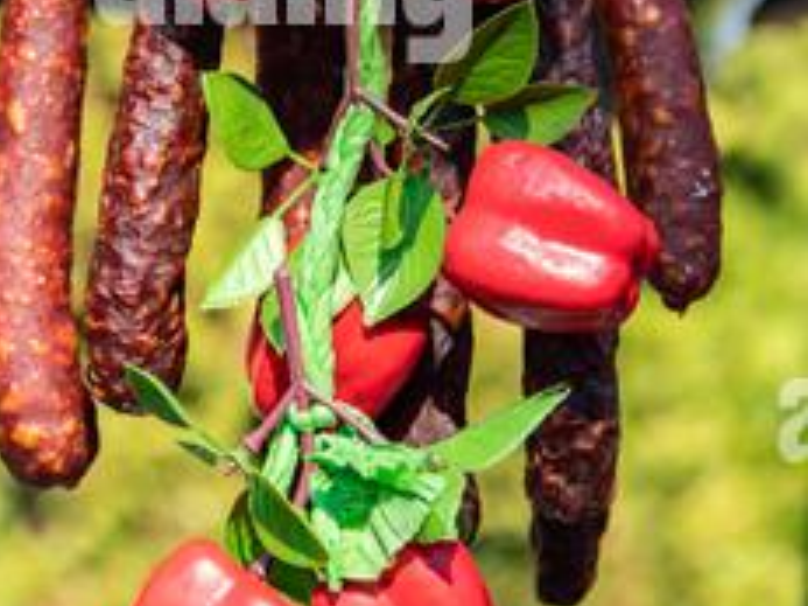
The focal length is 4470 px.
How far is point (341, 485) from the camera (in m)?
1.553
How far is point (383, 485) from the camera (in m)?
1.553
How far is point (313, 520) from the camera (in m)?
1.558
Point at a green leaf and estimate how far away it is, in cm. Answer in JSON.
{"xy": [410, 253], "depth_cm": 157.3}
